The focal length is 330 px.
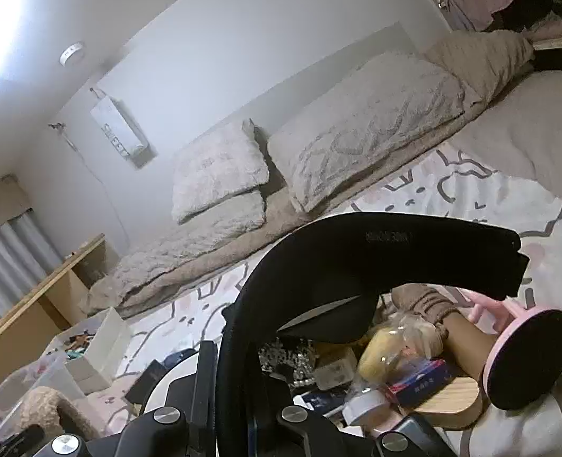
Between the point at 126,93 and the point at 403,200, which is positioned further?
the point at 126,93

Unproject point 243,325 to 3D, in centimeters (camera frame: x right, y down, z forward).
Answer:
(-1.1, 3.0, 9.7)

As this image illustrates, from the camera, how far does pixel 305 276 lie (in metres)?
0.129

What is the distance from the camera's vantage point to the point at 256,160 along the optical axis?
114.8cm

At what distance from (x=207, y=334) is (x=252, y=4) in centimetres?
127.6

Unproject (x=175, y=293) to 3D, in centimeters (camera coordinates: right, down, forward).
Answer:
(-34.9, 21.5, 103.2)

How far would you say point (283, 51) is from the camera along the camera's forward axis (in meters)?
1.230

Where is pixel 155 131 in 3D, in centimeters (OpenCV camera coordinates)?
(-54.2, -44.3, 134.3)

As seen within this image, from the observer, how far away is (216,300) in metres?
0.831

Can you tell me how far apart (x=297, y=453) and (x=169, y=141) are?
4.769 feet

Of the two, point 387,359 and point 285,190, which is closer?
point 387,359

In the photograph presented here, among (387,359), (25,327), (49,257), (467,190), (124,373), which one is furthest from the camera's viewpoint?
(49,257)

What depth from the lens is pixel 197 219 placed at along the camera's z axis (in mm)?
1149

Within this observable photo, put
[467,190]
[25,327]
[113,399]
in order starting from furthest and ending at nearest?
[25,327] → [113,399] → [467,190]

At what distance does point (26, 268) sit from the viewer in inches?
49.35

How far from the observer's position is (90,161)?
138.0 cm

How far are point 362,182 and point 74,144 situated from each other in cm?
133.0

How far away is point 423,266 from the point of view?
142 mm

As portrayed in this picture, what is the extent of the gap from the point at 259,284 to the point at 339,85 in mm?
1191

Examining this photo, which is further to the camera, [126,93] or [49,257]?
[49,257]

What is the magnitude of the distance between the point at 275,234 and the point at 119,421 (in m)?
0.672

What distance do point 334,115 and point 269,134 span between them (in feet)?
1.289

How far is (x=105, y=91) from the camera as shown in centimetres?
126.1
